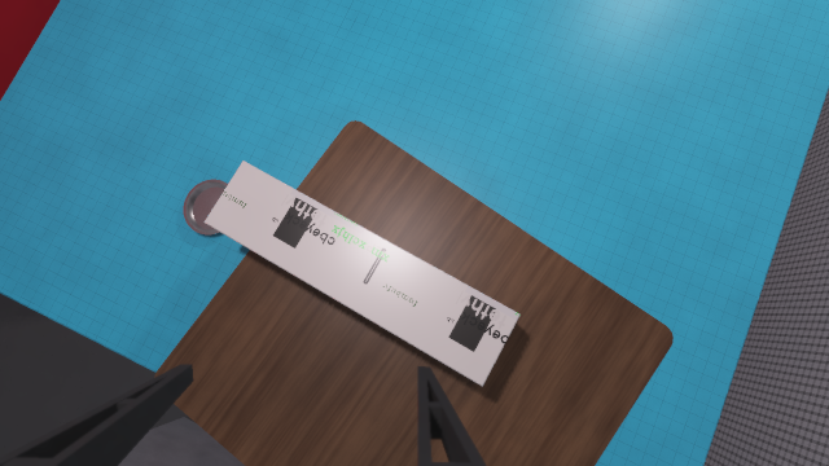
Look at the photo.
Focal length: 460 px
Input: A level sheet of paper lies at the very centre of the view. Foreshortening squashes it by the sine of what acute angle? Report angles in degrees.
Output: 79
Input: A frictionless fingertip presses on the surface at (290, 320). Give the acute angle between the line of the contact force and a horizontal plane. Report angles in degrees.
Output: 90
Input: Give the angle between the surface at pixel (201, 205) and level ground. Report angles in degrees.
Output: 1
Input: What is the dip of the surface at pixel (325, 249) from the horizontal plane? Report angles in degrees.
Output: 0
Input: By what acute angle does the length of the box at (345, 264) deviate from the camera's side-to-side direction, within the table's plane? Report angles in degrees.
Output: 30
